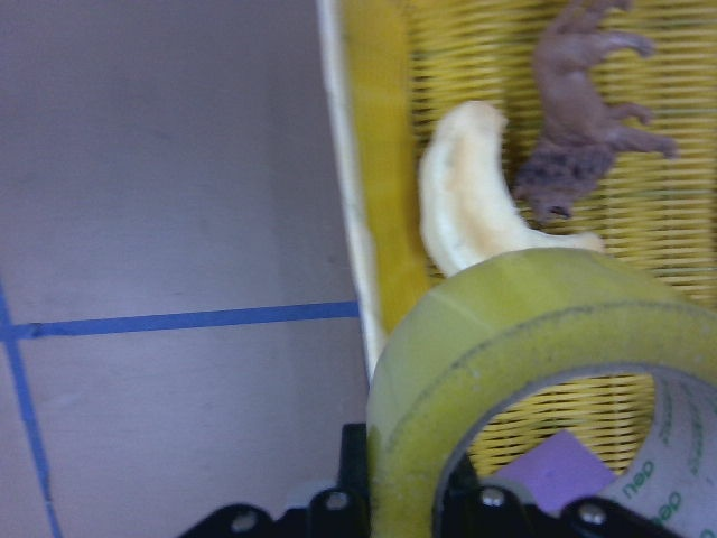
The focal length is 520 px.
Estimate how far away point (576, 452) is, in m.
0.302
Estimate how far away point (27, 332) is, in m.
0.338
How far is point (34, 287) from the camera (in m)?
0.331
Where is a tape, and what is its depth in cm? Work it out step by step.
Pixel: (529, 319)
Opposite edges: (369, 445), (665, 287)
Span in the image = sqrt((665 - 369)^2 + (445 - 287)^2) = 336 px
True span ≈ 8.7 cm
Distance = focal length * true span / span in the image = 520 * 8.7 / 336 = 13.5 cm
